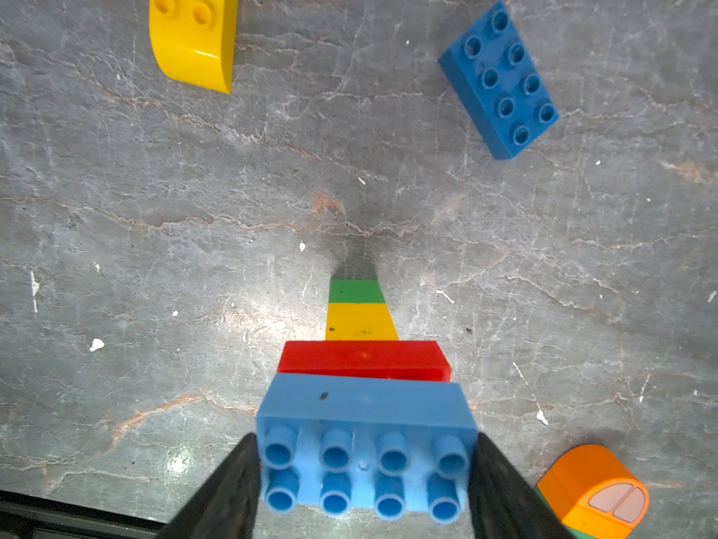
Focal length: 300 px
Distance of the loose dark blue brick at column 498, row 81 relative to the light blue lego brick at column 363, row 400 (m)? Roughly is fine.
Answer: Around 0.16 metres.
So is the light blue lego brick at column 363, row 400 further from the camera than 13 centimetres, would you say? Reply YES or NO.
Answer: NO
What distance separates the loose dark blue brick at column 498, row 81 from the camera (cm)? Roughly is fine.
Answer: That's 15 centimetres.
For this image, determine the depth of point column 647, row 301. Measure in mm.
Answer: 218 millimetres.
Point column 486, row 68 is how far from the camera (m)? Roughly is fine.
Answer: Around 0.15 metres.
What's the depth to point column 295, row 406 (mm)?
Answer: Maybe 88 millimetres.
